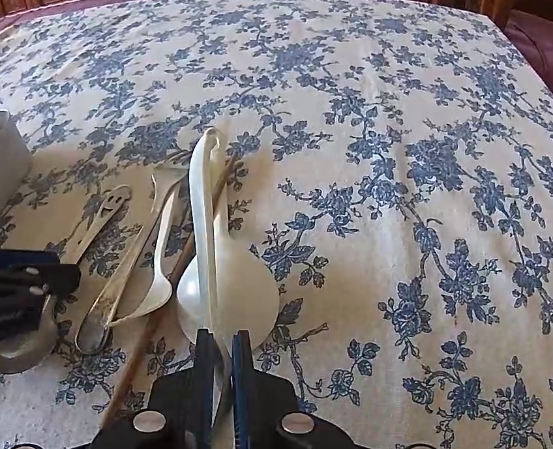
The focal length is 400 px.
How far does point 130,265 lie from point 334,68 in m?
0.30

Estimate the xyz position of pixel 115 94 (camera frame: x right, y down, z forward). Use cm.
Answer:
(-16.7, -14.0, 38.5)

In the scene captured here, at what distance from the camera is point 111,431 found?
69mm

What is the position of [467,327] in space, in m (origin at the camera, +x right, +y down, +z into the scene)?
(0.110, 0.056, 0.204)

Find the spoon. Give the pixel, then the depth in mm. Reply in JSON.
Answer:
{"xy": [16, 356], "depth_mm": 169}

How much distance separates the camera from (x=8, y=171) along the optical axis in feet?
0.91

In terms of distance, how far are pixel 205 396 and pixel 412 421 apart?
0.13 metres

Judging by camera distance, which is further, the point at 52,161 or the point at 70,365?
the point at 52,161

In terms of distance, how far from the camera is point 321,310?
0.703 ft

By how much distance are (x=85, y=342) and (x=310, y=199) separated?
17.0 cm

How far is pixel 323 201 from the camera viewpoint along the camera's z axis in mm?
270

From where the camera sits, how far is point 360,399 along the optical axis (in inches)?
7.08

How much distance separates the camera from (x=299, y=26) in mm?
490

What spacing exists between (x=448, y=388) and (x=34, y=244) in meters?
0.28

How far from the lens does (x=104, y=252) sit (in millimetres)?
243

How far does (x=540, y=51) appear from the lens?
0.69 m

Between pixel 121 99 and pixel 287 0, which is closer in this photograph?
pixel 121 99

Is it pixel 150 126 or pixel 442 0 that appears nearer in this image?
pixel 150 126
